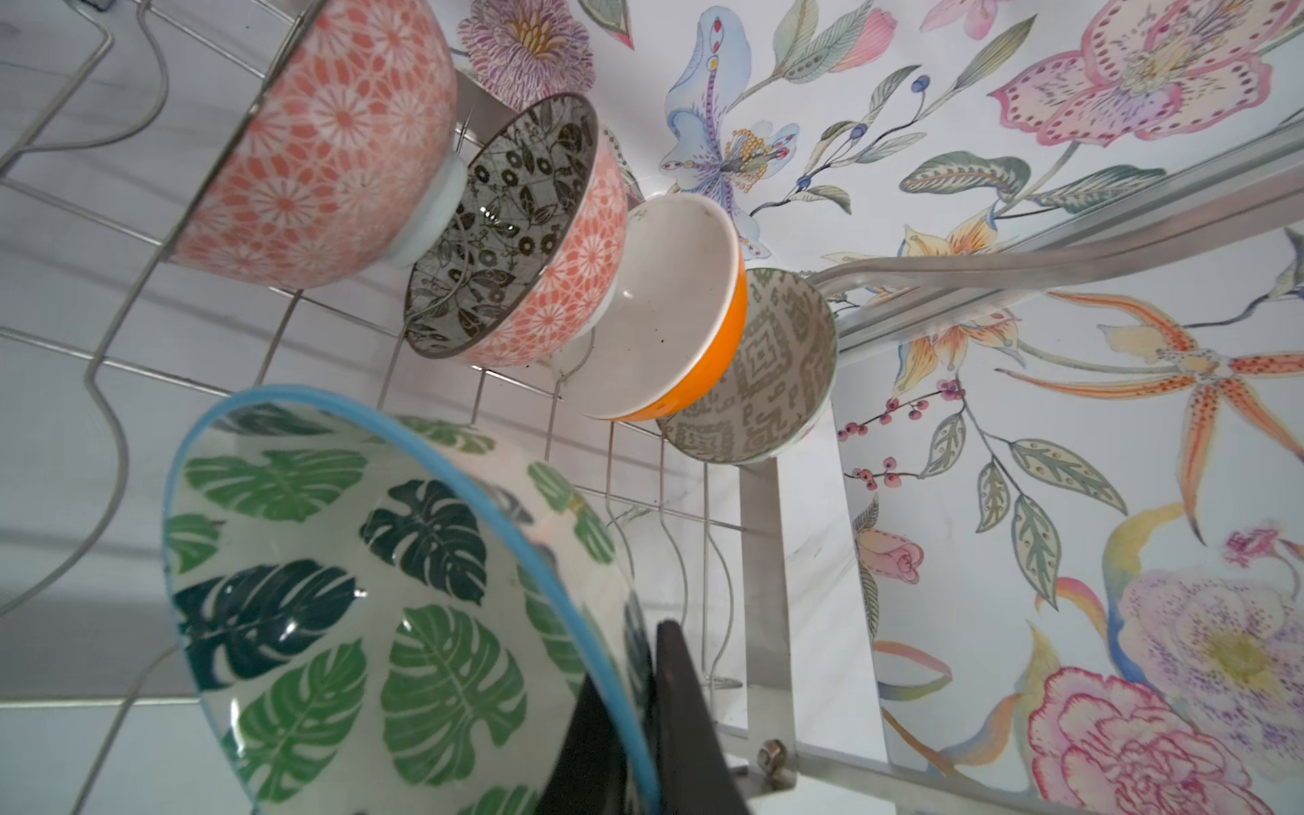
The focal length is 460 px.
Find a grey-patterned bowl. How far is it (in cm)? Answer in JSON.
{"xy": [758, 411], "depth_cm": 30.1}
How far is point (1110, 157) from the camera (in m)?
0.38
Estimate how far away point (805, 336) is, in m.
0.28
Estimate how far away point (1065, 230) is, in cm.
43.7
